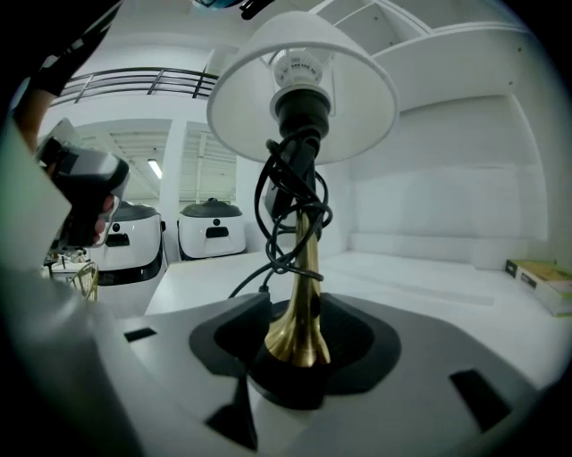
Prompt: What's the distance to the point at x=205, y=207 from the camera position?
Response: approx. 90.1 centimeters

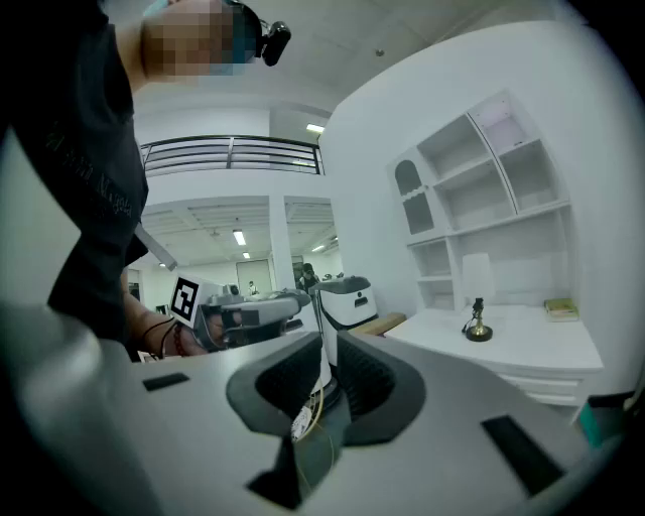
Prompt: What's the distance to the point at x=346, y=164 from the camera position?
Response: approx. 185.7 centimeters

